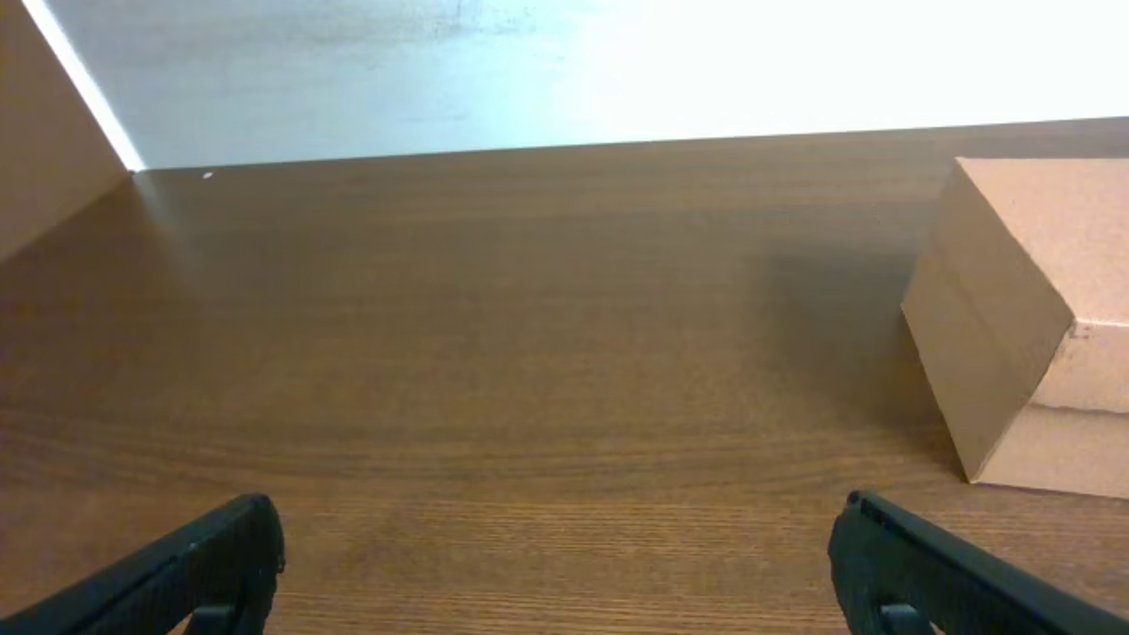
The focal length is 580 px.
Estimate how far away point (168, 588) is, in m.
0.069
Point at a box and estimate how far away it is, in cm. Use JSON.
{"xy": [1016, 297], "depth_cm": 23.4}
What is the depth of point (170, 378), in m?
0.370
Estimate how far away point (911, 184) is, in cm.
48.2
